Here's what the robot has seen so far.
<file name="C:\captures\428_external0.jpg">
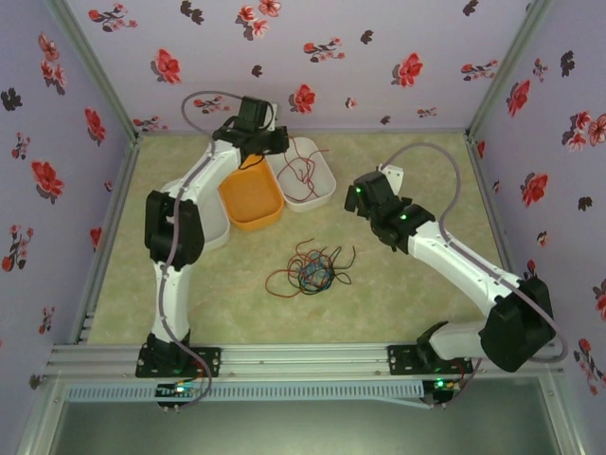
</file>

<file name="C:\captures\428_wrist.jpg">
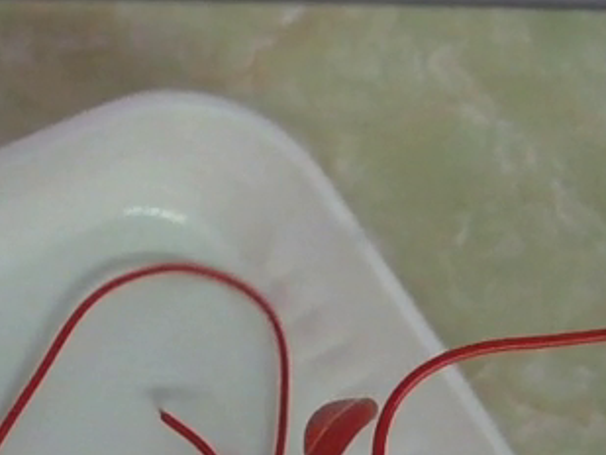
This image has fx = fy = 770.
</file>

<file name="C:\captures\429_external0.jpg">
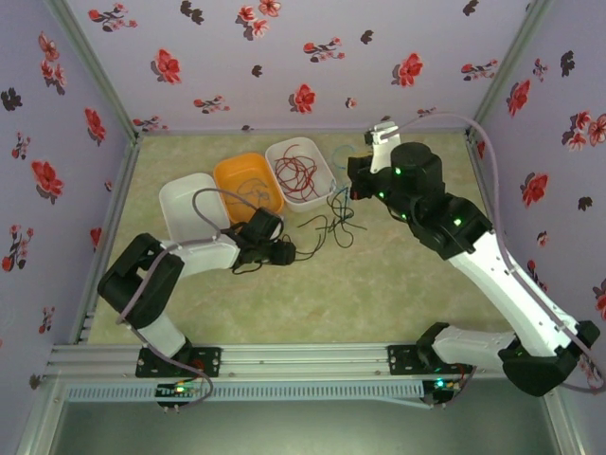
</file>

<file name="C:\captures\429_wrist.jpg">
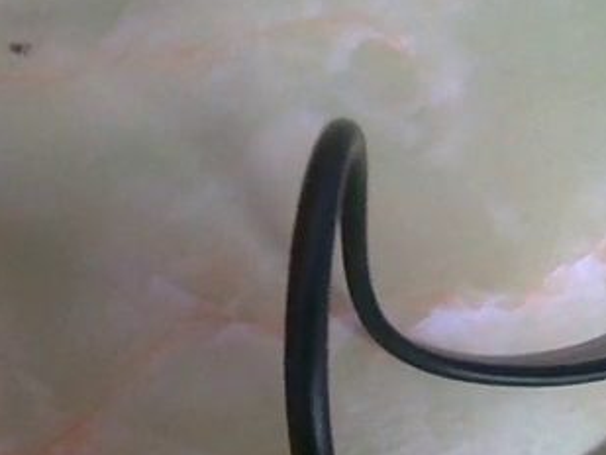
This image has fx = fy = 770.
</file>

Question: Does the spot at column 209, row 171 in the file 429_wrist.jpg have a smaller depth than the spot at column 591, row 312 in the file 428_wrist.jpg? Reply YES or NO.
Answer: YES.

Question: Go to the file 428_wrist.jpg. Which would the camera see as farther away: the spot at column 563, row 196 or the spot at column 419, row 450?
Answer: spot at column 563, row 196

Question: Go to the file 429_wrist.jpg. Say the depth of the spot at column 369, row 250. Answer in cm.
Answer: 11.0

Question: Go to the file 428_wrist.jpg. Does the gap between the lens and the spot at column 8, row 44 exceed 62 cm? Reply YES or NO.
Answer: NO.

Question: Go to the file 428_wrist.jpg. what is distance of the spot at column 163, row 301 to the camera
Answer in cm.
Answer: 27.0

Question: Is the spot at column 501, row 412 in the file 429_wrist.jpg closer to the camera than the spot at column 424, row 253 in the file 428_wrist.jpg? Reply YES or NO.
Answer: YES.

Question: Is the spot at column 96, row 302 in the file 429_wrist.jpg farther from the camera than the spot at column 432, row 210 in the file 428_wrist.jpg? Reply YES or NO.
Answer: NO.

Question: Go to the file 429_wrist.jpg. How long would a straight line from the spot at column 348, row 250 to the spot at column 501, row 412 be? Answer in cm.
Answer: 3.6

